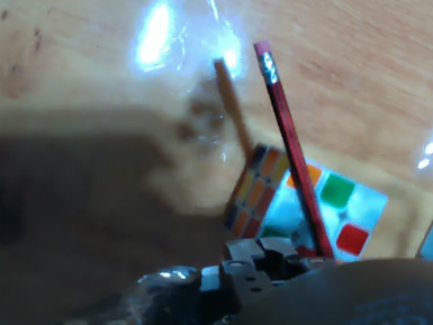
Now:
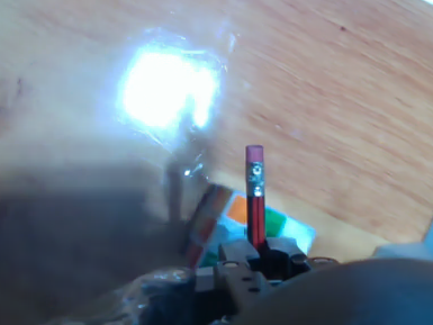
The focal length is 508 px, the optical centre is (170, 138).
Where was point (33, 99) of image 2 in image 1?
[53, 54]
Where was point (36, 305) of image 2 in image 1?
[69, 284]
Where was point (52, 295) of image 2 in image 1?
[86, 273]
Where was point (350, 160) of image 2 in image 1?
[414, 110]
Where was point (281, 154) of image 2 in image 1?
[337, 107]
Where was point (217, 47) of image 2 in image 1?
out of view
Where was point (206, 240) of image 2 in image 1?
[264, 208]
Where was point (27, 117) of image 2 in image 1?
[47, 75]
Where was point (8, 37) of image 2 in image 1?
out of view
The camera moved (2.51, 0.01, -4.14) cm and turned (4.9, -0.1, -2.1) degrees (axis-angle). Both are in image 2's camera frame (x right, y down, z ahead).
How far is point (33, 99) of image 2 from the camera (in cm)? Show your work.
Same point in image 1: (53, 54)
Lens distortion: small
With the camera's turn undone = (53, 54) rotated by (-4.9, 0.1, 2.1) degrees = (58, 94)
Disparity in x = 58 - 33 = 25 px
Pixels from centre = 58 - 170 = -112 px
Depth = (focal length * move right - pixels from centre * move ahead) / disparity = (508 * 2.51 - (-112) * (-4.14)) / 25 = (1275.08 - 463.68) / 25 = 811.4 / 25 = 32.5 cm
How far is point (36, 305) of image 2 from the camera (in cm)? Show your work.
Same point in image 1: (69, 284)
Lens distortion: small
With the camera's turn undone = (69, 284) rotated by (-4.9, 0.1, 2.1) degrees = (61, 328)
Disparity in x = 61 - 36 = 25 px
Pixels from centre = 61 - 170 = -109 px
Depth = (focal length * move right - pixels from centre * move ahead) / disparity = (508 * 2.51 - (-109) * (-4.14)) / 25 = (1275.08 - 451.26) / 25 = 823.82 / 25 = 33.0 cm
